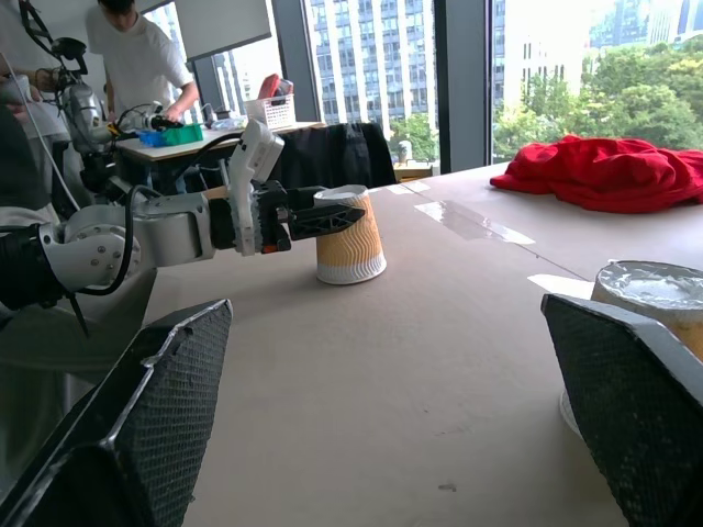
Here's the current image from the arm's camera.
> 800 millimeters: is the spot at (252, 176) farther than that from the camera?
no
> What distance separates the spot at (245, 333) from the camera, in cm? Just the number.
36.4
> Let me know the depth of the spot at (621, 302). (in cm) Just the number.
19.8
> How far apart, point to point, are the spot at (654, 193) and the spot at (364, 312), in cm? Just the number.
38.7
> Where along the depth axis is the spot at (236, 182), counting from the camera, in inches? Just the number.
13.8
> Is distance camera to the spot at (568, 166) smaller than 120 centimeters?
yes
